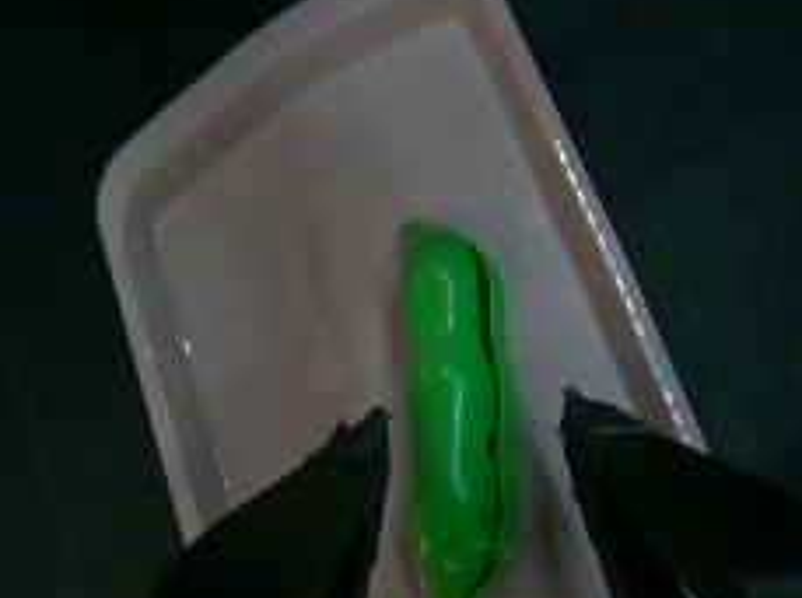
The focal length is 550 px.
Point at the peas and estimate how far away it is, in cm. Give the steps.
Position in the image: (457, 410)
Edges: (412, 420), (514, 416)
Size in pixels = √((514 - 412)² + (420 - 416)²) = 102 px
True size ≈ 3.0 cm
Depth = focal length · true size / size in pixels = 550 · 3.0 / 102 = 16.2 cm
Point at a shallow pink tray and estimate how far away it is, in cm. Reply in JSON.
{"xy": [250, 166], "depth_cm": 21.3}
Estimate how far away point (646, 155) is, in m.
0.194
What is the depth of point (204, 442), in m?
0.192
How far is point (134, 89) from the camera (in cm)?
22.8
